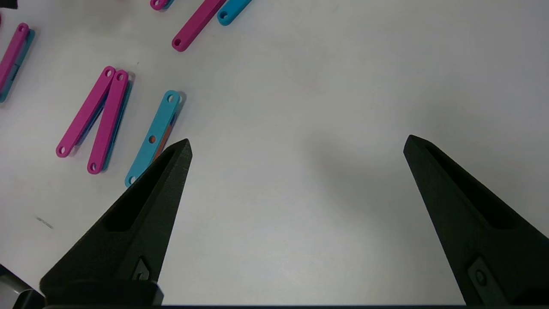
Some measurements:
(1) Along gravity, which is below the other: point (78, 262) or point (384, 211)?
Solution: point (384, 211)
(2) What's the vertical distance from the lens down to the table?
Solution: 26.4 centimeters
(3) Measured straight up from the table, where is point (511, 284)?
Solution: 18.2 centimeters
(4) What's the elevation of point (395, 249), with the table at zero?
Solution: 0.0 centimeters
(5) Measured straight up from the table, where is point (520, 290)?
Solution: 18.3 centimeters
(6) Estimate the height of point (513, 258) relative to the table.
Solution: 18.2 centimeters
